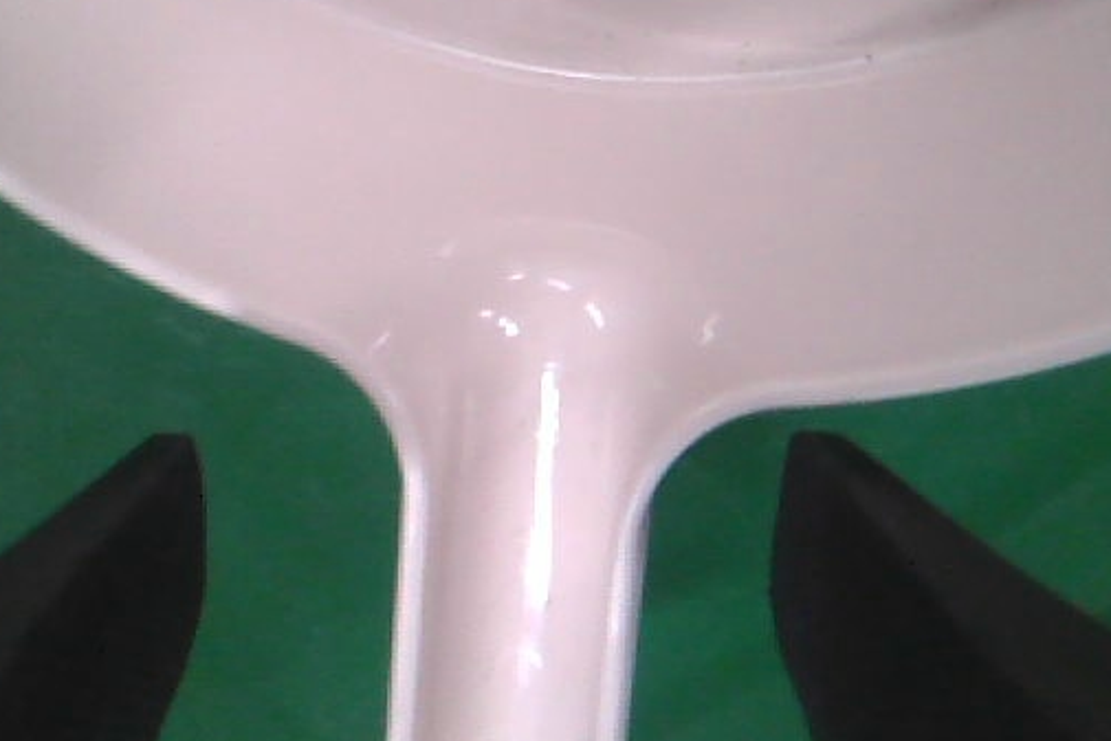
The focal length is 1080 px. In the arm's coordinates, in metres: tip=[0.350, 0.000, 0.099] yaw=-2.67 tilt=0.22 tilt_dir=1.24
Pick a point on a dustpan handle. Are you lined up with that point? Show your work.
Dustpan handle: pixel (520, 592)
Going straight down, the gripper lands at: (507, 470)
Offset right in the image ≈ 0.003 m
Offset up in the image ≈ -0.015 m
Image right, in the arm's axes = (cos(yaw), sin(yaw)) = (cos(-2.67), sin(-2.67)) = (-0.891, -0.454)
Image up, in the arm's axes = (-sin(yaw), cos(yaw)) = (0.454, -0.891)
Move = offset right × image right + offset up × image up = 0.003 × (-0.891, -0.454) + (-0.015) × (0.454, -0.891) = (-0.009, 0.012) m
Target = tip + move = (0.350, 0.000) + (-0.009, 0.012) = (0.341, 0.012) m
Length of the move = √((-0.009)² + 0.012²) = 0.015 m
Lined up (within 0.02 m)? 0.015 < 0.02, so yes
